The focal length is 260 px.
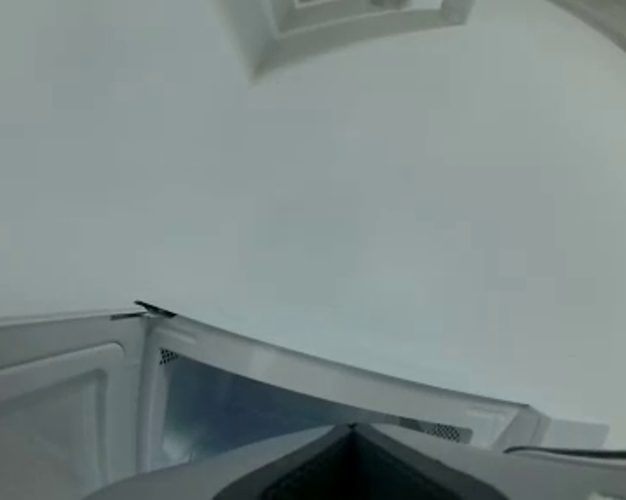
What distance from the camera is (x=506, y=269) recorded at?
509 mm

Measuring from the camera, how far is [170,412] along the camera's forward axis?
8.95 inches

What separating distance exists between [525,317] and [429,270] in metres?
0.267

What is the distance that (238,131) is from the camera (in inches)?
25.90

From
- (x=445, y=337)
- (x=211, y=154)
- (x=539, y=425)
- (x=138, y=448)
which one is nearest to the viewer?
(x=539, y=425)

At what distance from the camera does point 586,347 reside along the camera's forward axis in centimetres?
42.9

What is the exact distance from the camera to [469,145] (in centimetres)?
58.8

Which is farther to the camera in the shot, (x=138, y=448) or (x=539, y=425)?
(x=138, y=448)

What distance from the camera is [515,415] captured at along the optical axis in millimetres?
157

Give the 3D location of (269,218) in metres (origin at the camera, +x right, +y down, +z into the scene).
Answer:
(-0.096, -0.070, 0.595)

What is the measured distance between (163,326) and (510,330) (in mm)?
643

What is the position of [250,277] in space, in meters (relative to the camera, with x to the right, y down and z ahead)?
(-0.136, 0.058, 0.570)

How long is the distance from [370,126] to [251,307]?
506mm

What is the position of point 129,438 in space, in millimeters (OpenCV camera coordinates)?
(-165, 150, 171)

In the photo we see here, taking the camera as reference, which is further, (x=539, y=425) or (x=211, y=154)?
(x=211, y=154)

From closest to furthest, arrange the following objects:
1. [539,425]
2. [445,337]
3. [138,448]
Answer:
[539,425] < [138,448] < [445,337]

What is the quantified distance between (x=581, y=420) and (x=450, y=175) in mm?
564

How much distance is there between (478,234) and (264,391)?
0.568m

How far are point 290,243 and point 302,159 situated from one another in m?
0.202

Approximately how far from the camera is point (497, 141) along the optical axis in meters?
0.583

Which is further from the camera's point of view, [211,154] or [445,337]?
[211,154]

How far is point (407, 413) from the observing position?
0.170m

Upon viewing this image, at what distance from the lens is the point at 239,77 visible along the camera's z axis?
0.645 meters
